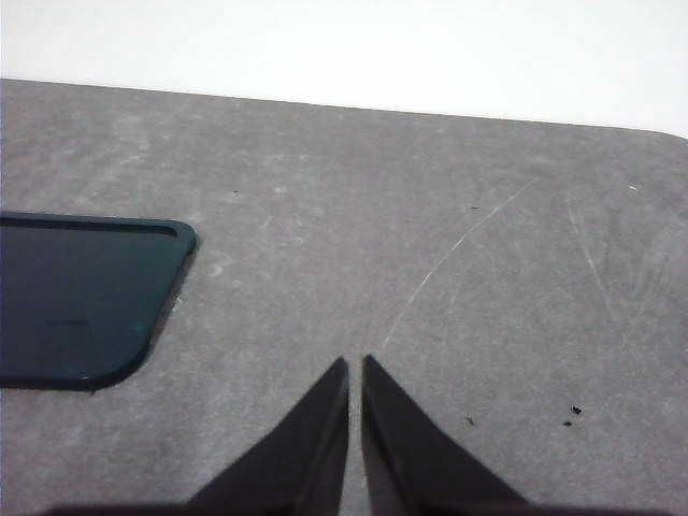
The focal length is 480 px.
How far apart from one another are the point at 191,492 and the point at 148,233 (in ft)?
0.71

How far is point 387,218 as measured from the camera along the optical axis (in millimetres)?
432

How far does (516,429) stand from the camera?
0.25 meters

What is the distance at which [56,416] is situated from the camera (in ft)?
0.78

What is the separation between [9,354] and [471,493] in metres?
0.28

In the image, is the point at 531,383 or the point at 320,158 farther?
the point at 320,158

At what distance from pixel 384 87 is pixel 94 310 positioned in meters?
0.51

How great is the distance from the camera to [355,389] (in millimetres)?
266

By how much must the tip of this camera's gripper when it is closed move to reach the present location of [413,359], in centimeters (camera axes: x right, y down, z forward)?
(3.5, 3.2, 16.6)

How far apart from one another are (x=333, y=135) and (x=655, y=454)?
1.520ft

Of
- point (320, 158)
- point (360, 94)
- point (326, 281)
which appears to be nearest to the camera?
point (326, 281)

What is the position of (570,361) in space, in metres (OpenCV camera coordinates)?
(0.134, 0.065, 0.300)

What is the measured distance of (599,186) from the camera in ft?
1.75

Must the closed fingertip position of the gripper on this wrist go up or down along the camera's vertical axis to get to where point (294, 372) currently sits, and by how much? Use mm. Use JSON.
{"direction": "down", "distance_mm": 36}

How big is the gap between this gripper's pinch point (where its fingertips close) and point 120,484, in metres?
0.15

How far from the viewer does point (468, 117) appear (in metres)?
0.70

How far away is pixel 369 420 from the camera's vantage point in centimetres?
10.1

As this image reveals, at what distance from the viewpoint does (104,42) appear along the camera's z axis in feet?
2.11

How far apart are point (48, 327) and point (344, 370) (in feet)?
0.79

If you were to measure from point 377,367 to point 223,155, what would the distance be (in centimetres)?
44.5

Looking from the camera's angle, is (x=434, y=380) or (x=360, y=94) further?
(x=360, y=94)

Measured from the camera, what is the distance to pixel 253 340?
11.50 inches

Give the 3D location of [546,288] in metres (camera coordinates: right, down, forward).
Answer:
(0.145, 0.024, 0.363)

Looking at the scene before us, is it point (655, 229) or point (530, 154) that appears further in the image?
point (530, 154)

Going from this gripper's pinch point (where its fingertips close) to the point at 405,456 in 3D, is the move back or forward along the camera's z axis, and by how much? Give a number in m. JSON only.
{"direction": "back", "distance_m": 0.046}

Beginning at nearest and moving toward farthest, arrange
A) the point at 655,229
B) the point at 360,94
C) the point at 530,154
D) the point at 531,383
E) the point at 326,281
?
1. the point at 531,383
2. the point at 326,281
3. the point at 655,229
4. the point at 530,154
5. the point at 360,94

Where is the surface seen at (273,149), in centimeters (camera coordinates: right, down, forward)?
(-8.8, -11.9, 54.1)
